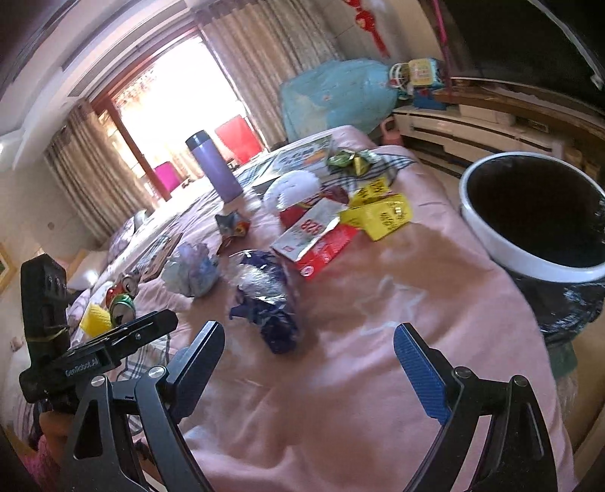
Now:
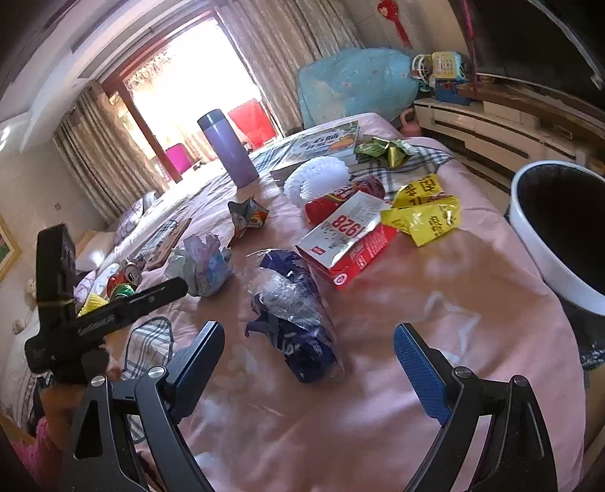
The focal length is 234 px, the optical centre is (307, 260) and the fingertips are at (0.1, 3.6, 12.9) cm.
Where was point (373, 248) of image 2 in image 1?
[336, 245]
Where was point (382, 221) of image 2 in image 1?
[340, 221]
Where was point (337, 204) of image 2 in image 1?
[305, 210]
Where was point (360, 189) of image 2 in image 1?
[325, 196]
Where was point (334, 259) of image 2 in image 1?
[300, 254]
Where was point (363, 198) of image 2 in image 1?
[326, 203]
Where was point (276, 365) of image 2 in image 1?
[255, 342]
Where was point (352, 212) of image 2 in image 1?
[316, 216]
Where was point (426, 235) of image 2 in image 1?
[380, 230]
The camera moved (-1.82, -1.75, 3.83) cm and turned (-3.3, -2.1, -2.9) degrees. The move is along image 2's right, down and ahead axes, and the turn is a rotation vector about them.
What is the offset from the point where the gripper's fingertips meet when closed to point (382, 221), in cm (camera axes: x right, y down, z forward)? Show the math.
Match in image 1: (340, 221)
Lens distortion: too large to triangulate
Depth by eye ≈ 17.7 cm
Right of the camera ≈ 5.9 cm
Down from the camera ≈ -3.1 cm
From the fingertips = (right, down, depth) − fingertips = (5.9, -3.1, 17.7) − (0.1, 3.6, 12.9) = (5.8, -6.7, 4.8) cm
Would closing now pinch that exact spot? no
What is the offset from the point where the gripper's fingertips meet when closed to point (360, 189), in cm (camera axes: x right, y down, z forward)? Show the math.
Match in image 1: (325, 196)
Lens distortion: too large to triangulate
Depth by eye ≈ 22.3 cm
Right of the camera ≈ 5.4 cm
Down from the camera ≈ -7.2 cm
From the fingertips = (right, down, depth) − fingertips = (5.4, -7.2, 22.3) − (0.1, 3.6, 12.9) = (5.3, -10.8, 9.4) cm
Would closing now pinch that exact spot? no
